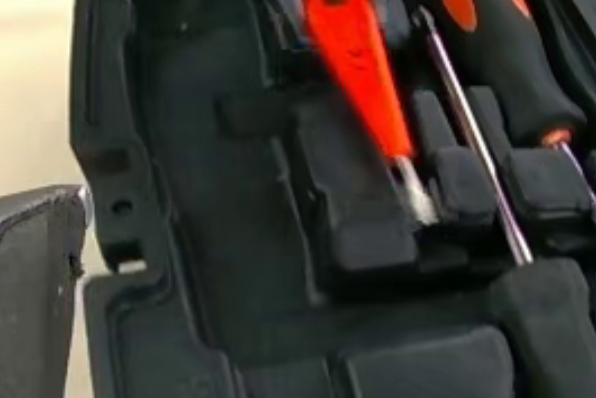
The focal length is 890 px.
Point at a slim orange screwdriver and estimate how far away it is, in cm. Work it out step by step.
Position in the image: (342, 19)
Endpoints: (330, 69), (382, 48)
Span in the image = √((382 - 330)² + (69 - 48)²) = 56 px
Physical span ≈ 1.4 cm
Distance = focal length · physical span / span in the image = 890 · 1.4 / 56 = 22.2 cm
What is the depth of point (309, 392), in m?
0.185
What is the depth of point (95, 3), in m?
0.239
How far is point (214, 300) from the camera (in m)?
0.204
